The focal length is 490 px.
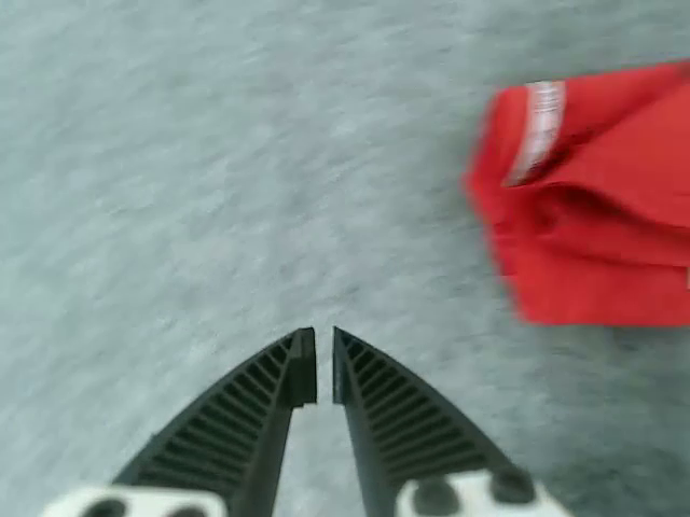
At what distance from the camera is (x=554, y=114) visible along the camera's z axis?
24.0 centimetres

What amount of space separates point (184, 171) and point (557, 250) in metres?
0.231

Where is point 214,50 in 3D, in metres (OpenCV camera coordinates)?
(-0.085, -0.138, 0.323)

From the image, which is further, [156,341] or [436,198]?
[156,341]

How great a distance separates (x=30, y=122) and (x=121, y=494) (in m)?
0.364

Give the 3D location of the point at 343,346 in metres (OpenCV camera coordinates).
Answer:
(0.000, 0.022, 0.124)

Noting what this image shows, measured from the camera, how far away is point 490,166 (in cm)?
26.3

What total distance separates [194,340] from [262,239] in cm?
7.8

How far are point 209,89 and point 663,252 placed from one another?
0.911ft

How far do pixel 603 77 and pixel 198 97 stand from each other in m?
0.238

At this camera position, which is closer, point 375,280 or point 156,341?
point 375,280

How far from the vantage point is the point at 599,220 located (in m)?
0.239

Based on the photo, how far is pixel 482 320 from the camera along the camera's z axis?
271 mm

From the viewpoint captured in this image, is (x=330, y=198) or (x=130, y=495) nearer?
(x=130, y=495)

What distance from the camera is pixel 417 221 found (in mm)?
283

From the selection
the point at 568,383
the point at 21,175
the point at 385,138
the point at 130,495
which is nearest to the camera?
the point at 130,495

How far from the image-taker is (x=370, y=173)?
29.2 centimetres

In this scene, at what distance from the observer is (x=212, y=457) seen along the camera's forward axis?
0.086 m

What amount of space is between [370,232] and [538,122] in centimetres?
10.7

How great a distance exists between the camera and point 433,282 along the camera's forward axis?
0.914 feet

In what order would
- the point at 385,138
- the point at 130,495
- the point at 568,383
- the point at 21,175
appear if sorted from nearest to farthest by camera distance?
the point at 130,495, the point at 568,383, the point at 385,138, the point at 21,175

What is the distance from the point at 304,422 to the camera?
28.8cm

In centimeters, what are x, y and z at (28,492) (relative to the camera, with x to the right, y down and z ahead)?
(-21.2, 15.8, 32.7)
